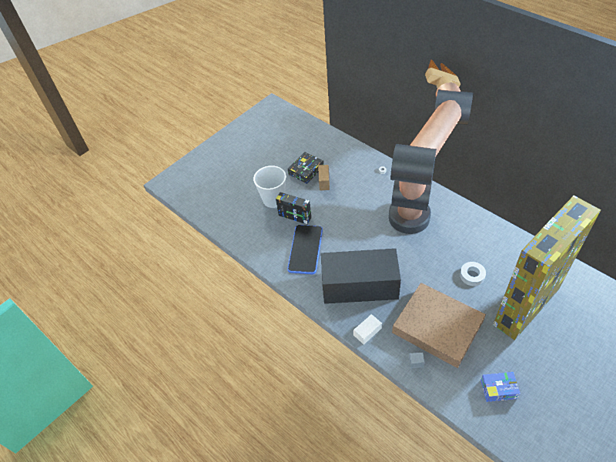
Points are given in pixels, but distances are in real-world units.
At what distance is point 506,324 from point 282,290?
0.542 meters

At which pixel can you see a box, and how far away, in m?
(293, 208), 1.504 m

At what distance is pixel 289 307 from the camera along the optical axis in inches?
96.55

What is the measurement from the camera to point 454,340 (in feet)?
4.104

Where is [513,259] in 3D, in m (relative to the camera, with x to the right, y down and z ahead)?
(0.526, 0.074, 1.415)

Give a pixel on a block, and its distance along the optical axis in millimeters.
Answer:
[416,360], 1237 millimeters

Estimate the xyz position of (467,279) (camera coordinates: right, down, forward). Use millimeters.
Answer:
(393, 119, 1367)

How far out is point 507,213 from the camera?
1.910m

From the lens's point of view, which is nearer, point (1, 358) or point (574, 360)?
point (574, 360)

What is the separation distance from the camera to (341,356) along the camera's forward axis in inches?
90.11

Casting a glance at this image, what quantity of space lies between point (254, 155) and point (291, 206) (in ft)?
0.991

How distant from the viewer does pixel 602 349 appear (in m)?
1.248

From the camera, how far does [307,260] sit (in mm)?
1451

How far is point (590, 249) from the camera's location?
5.731ft

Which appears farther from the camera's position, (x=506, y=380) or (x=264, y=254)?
(x=264, y=254)

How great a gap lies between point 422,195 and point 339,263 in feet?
0.907

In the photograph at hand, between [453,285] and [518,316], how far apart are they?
0.205 meters

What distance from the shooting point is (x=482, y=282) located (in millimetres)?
1376
